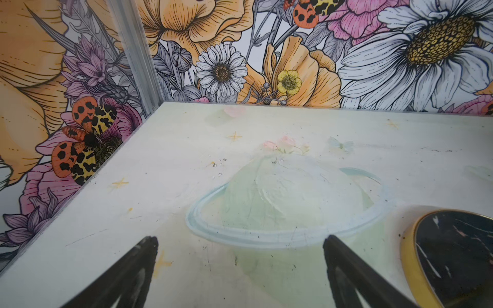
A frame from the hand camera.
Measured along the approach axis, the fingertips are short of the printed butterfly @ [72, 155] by 19.6cm.
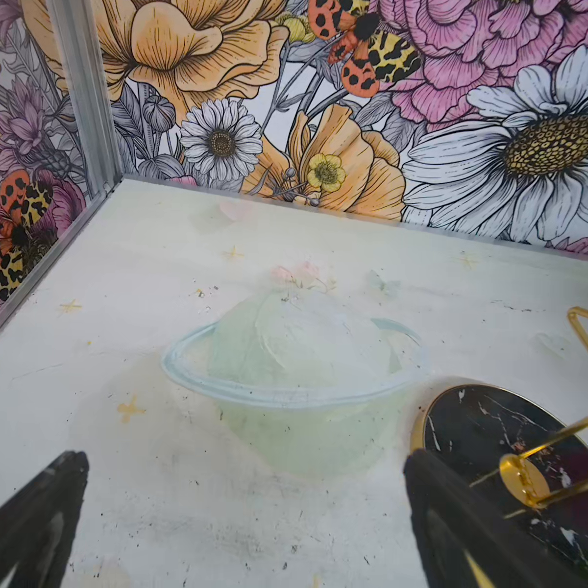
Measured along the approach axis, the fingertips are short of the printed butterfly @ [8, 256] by 31.2cm.
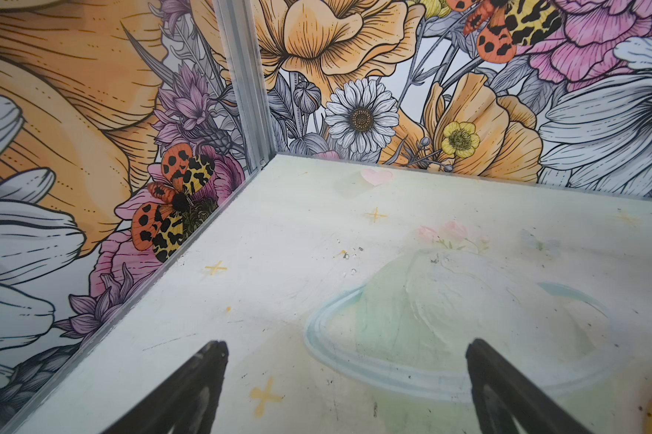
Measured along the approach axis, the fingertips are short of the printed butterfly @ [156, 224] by 21.3cm.
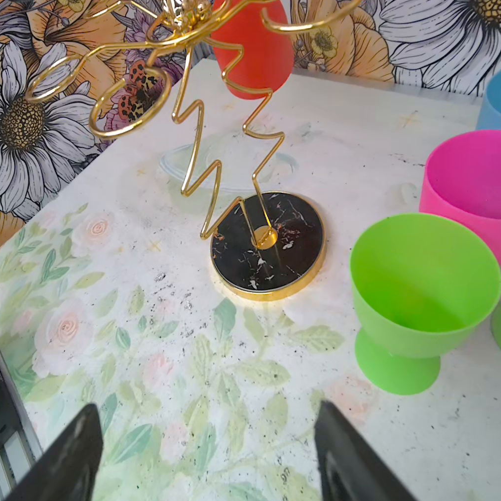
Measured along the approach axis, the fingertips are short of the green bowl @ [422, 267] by 15.8cm.
